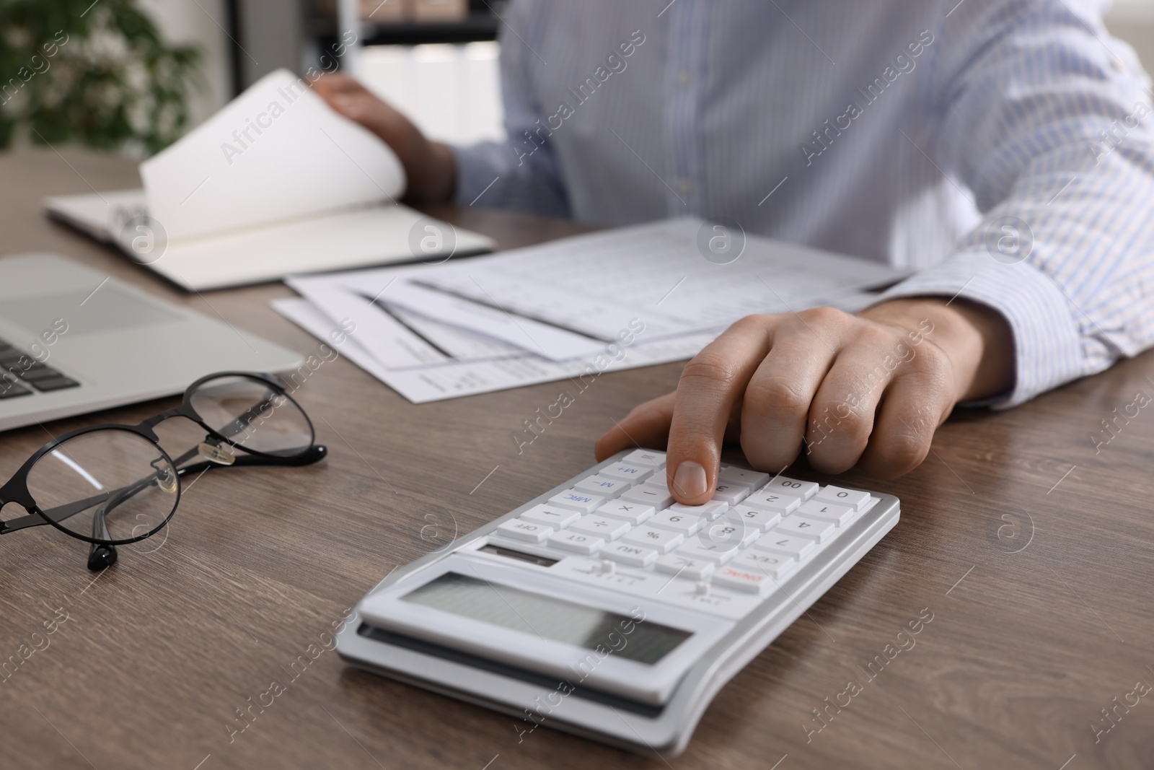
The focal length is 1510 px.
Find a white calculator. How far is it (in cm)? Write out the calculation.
Pixel: (614, 597)
Edge pixels: (351, 662), (896, 523)
Size in pixels = √((896 − 351)² + (662 − 523)²) = 562 px
Actual size ≈ 16.3 cm
Distance from the camera = focal length × actual size ÷ size in pixels = 1510 × 16.3 ÷ 562 = 43.8 cm
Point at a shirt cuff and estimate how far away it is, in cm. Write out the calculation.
Pixel: (1021, 314)
Edge pixels: (943, 263), (1082, 374)
Size in pixels = √((1082 − 943)² + (374 − 263)²) = 178 px
Actual size ≈ 7.4 cm
Distance from the camera = focal length × actual size ÷ size in pixels = 1510 × 7.4 ÷ 178 = 62.8 cm
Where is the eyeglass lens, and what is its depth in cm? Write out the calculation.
Pixel: (105, 485)
Edge pixels: (28, 479), (178, 491)
Size in pixels = √((178 − 28)² + (491 − 479)²) = 150 px
Actual size ≈ 5.2 cm
Distance from the camera = focal length × actual size ÷ size in pixels = 1510 × 5.2 ÷ 150 = 52.3 cm
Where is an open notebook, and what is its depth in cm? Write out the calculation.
Pixel: (267, 198)
Edge pixels: (45, 204), (488, 239)
Size in pixels = √((488 − 45)² + (239 − 204)²) = 444 px
Actual size ≈ 26.0 cm
Distance from the camera = focal length × actual size ÷ size in pixels = 1510 × 26.0 ÷ 444 = 88.4 cm
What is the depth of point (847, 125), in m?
1.005
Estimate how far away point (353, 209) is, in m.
0.978
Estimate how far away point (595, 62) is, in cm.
113.4
